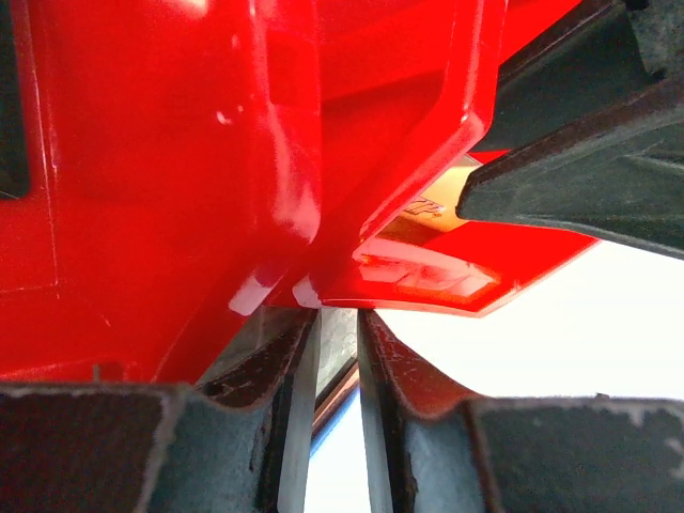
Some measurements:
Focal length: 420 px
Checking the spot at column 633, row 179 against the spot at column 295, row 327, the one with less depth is the spot at column 633, row 179.
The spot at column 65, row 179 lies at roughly 89 mm from the camera.
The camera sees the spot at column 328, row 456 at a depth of 151 mm.
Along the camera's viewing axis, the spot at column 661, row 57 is 100 mm out.
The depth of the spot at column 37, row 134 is 87 mm.
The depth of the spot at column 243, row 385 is 80 mm.
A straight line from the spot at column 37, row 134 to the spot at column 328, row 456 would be 131 mm long.
